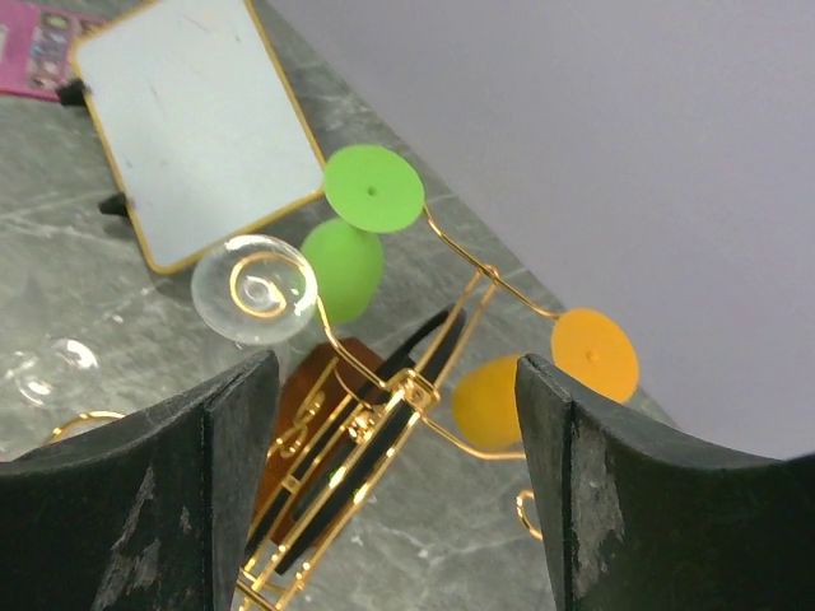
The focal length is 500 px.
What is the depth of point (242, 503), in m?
0.116
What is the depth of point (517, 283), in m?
0.711
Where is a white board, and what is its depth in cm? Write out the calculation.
Location: (213, 153)
Endpoints: (110, 161), (284, 80)
Apparent span = sqrt((284 - 110)**2 + (161 - 80)**2) = 192 px
Actual span ~ 20.9 cm
Depth = focal length * actual span / apparent span = 500 * 20.9 / 192 = 54.4 cm
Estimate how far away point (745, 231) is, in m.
0.497
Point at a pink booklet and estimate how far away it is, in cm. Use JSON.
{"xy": [38, 35], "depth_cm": 58.7}
